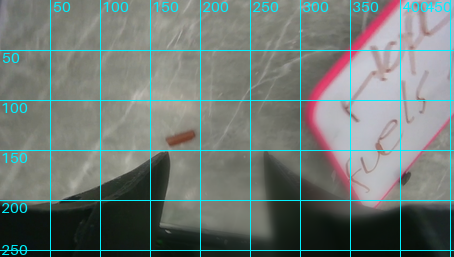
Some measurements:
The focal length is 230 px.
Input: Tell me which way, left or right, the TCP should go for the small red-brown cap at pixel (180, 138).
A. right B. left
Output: B
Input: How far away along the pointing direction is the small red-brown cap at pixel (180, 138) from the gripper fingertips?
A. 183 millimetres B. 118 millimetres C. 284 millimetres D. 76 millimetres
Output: B
